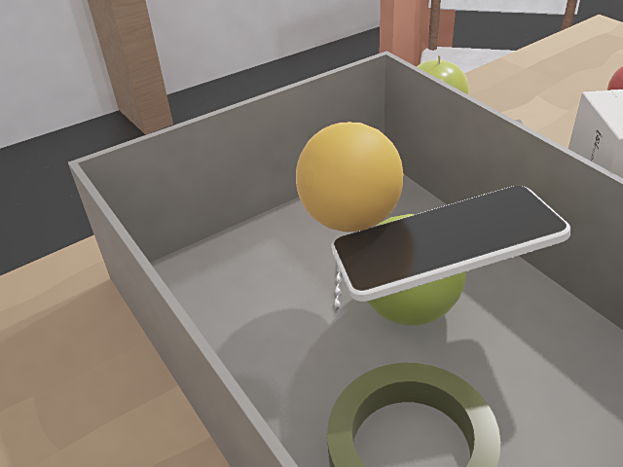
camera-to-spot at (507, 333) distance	478 millimeters.
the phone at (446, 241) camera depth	411 millimeters.
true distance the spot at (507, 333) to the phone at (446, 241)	116 millimeters.
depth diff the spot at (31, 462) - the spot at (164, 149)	-83 millimeters.
